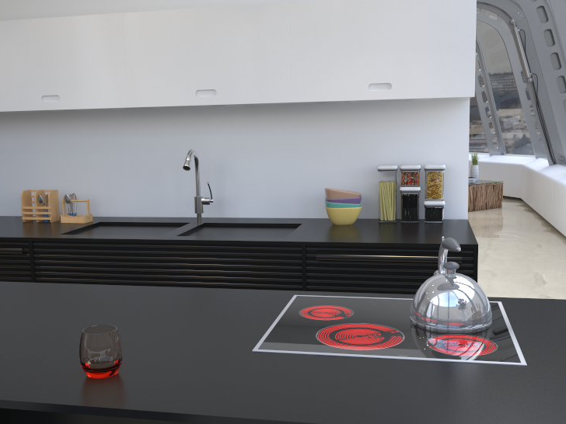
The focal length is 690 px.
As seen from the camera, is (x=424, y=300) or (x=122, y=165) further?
(x=122, y=165)

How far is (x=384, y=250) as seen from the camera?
3.19 m

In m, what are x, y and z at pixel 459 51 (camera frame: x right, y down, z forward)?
(0.87, -0.80, 3.46)

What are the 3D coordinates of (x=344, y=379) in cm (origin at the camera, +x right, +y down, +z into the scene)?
(13, 36, 150)

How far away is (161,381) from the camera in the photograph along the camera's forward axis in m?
1.50

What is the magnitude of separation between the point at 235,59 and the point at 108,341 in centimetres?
244

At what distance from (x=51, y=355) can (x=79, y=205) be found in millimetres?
2799

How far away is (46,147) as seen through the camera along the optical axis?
14.3 ft

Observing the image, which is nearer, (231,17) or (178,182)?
(231,17)

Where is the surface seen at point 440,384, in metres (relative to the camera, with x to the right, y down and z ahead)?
(0.33, 0.36, 1.46)

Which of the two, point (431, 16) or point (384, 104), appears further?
point (384, 104)

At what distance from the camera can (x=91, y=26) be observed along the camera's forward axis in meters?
3.83

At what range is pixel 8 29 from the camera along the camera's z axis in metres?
3.93

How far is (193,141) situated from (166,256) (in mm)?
979

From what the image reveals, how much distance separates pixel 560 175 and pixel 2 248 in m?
7.31

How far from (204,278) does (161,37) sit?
1359 mm

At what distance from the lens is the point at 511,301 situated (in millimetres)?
2115

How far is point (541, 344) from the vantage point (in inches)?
67.3

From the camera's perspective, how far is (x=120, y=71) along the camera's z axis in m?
3.83

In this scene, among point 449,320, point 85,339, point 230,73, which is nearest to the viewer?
point 85,339

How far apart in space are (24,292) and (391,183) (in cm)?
211

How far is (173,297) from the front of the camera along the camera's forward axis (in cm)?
225

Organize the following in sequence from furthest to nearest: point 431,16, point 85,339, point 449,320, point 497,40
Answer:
point 497,40
point 431,16
point 449,320
point 85,339
